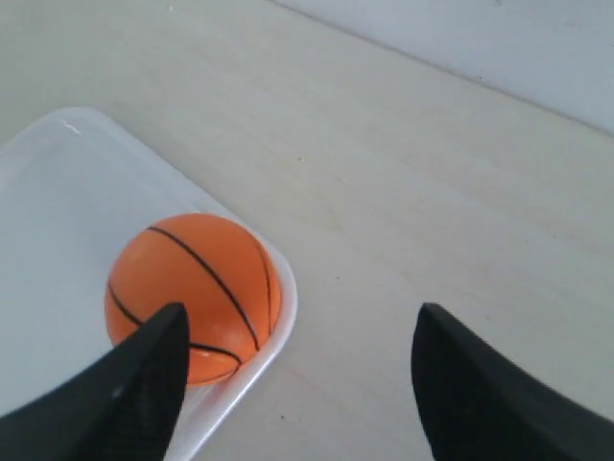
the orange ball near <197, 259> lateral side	left
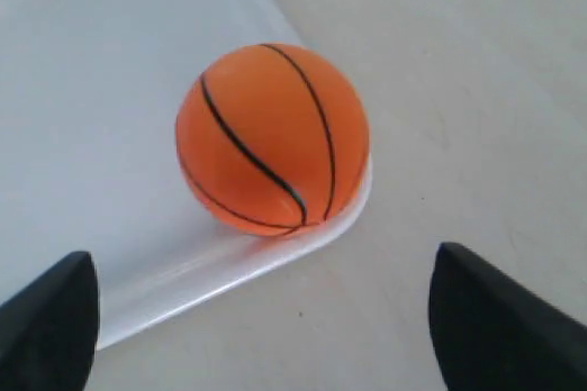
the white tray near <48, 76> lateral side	left
